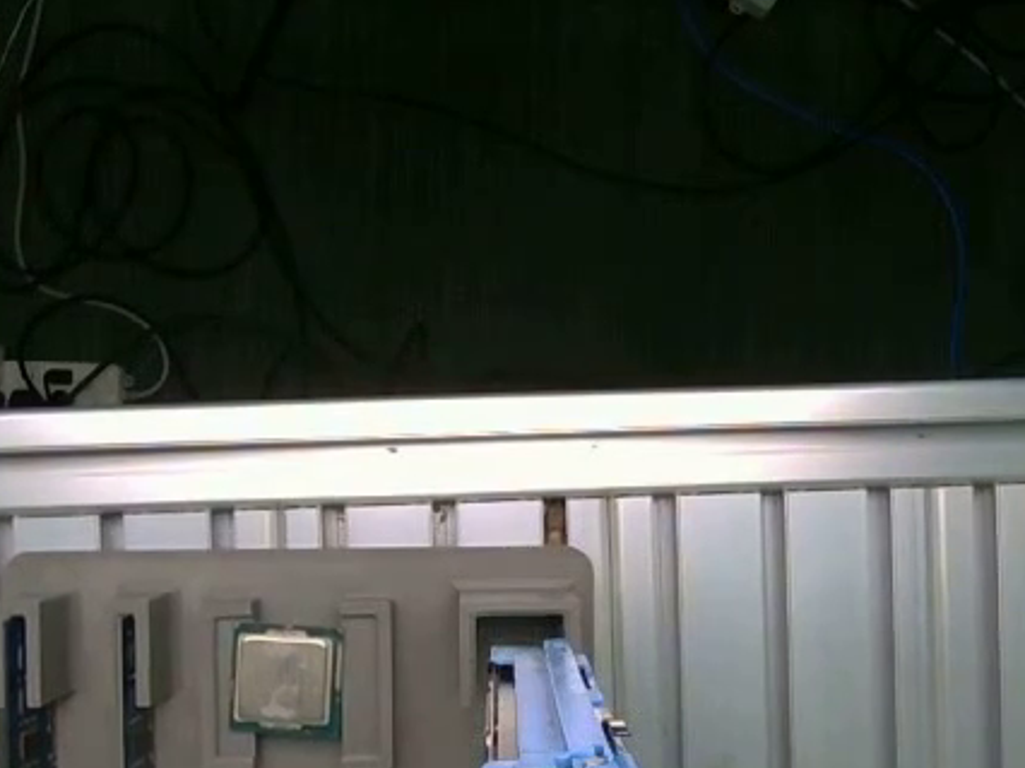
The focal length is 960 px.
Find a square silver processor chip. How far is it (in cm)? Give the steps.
Pixel: (285, 668)
Edge pixels: (235, 677), (338, 681)
Span in pixels = √((338 − 235)² + (681 − 677)²) = 103 px
Physical span ≈ 3.5 cm
Depth = focal length × physical span / span in pixels = 960 × 3.5 / 103 = 32.6 cm
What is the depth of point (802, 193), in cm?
118.8
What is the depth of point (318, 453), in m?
0.342
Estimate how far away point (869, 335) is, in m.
1.195
